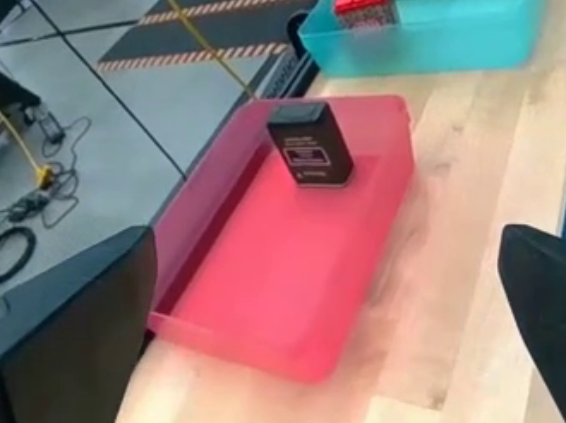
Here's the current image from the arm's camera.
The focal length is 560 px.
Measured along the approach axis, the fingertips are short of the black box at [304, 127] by 15.0 in.
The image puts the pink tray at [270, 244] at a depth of 20.3 in.
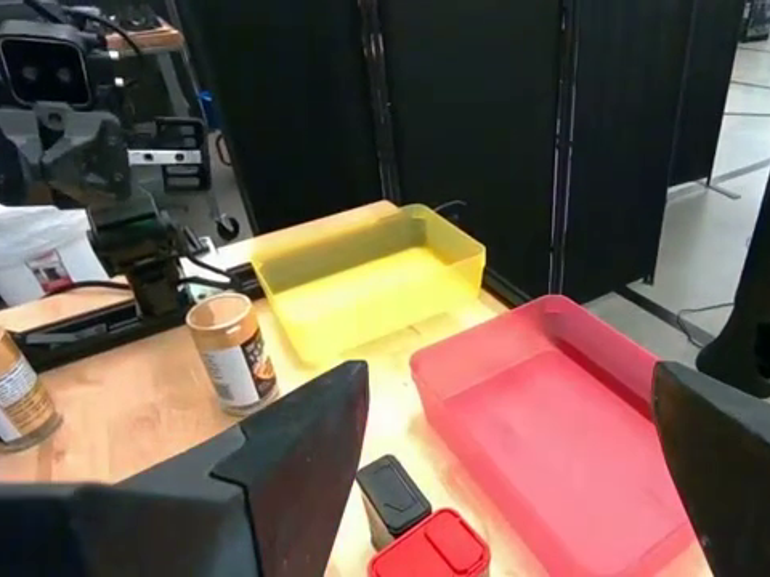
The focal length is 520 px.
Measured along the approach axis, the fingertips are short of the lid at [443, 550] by 5.5 in.
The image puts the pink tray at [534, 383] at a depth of 21.0 in.
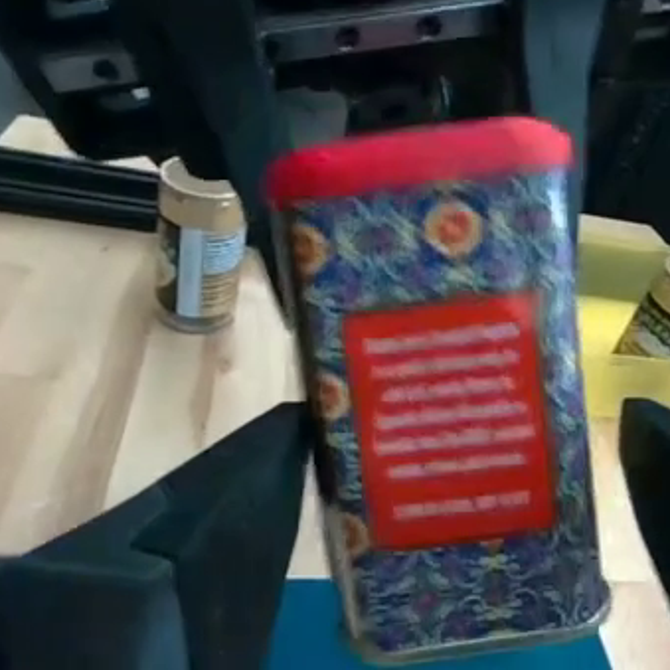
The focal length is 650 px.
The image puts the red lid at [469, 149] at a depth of 3.7 in.
